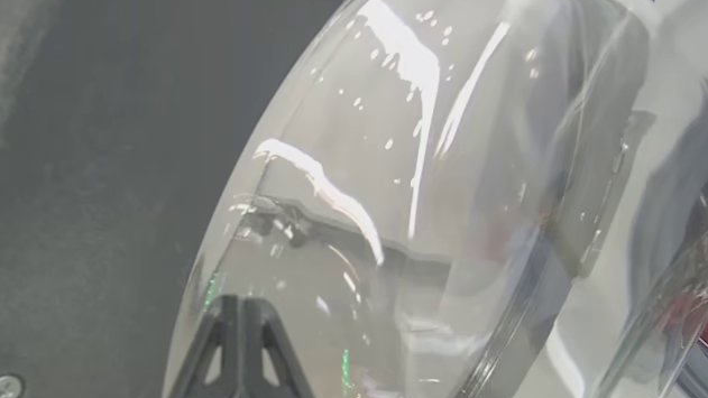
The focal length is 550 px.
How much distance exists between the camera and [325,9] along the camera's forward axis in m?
0.128

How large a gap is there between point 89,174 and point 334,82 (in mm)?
57

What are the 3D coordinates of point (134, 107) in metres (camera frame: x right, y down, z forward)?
(-0.041, -0.017, 0.098)

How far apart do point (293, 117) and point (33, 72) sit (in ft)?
0.181

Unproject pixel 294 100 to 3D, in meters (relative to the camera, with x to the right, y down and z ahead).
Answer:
(-0.013, -0.021, 0.121)

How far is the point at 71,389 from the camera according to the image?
101 mm

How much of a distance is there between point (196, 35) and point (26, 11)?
32 millimetres

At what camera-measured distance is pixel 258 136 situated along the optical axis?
0.119 metres

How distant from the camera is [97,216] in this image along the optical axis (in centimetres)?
9.9

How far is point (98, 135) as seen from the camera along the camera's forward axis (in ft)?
0.309

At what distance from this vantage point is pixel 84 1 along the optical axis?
0.280ft

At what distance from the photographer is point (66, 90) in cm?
8.8

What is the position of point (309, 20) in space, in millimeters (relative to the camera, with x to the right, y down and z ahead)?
(-10, -40, 125)

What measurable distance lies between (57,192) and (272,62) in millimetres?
53

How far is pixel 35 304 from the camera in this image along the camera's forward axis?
93 millimetres

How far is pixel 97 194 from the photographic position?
0.098m
